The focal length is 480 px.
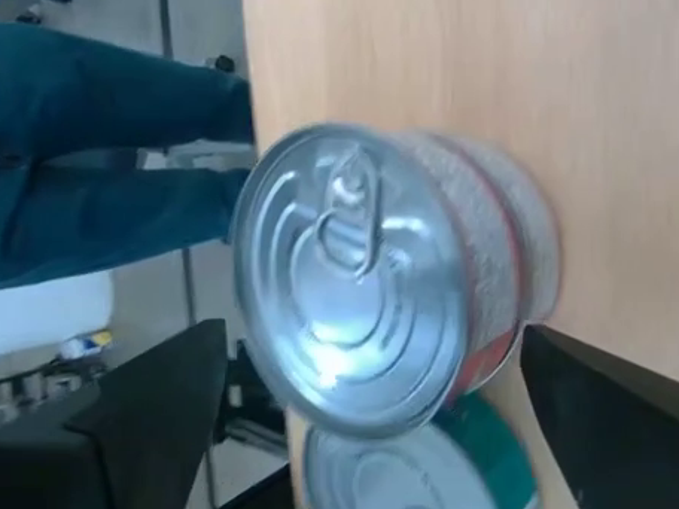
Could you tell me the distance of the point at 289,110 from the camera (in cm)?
22.4

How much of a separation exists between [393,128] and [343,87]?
3.3 cm

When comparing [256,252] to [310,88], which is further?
[310,88]

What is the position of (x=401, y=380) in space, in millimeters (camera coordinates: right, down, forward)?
(16, 32, 124)

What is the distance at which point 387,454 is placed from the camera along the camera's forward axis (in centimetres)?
16.2

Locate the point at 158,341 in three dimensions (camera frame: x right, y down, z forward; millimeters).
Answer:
(-881, 424, 2326)

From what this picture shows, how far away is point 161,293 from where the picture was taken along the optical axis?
224.7 centimetres

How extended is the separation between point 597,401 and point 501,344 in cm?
5.1

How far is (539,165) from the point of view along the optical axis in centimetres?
15.4

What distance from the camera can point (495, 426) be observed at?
165 mm

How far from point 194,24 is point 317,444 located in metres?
1.972

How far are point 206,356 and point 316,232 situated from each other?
0.055 m

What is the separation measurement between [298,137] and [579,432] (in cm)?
9.6

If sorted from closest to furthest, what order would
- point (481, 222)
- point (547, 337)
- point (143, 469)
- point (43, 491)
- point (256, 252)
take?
point (43, 491) < point (143, 469) < point (547, 337) < point (481, 222) < point (256, 252)

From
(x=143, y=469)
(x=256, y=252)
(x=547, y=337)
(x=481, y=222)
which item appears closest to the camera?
(x=143, y=469)

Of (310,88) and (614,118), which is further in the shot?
(310,88)

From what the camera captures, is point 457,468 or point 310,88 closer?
point 457,468

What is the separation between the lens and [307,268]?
13.9 centimetres

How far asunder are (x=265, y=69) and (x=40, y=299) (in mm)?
2636

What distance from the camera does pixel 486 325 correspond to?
12.0 cm

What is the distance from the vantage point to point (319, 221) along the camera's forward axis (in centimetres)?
13.4

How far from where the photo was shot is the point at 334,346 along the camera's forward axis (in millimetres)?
137

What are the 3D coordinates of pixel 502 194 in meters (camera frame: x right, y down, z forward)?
(0.046, -0.017, 0.137)
